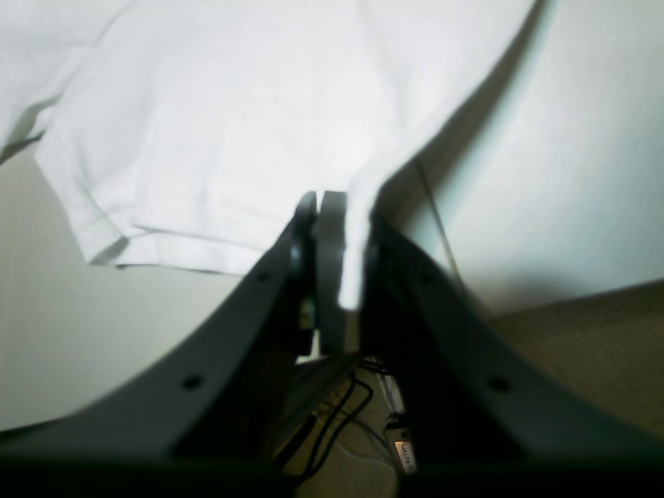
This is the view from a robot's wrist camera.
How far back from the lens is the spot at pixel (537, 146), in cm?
10.0 cm

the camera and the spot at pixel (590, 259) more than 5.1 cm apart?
yes

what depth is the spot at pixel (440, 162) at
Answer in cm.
11.1 cm

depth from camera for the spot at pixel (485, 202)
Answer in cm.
10.6 cm

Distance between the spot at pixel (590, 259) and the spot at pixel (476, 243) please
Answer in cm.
2.9 cm

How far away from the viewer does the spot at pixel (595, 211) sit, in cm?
9.5 cm

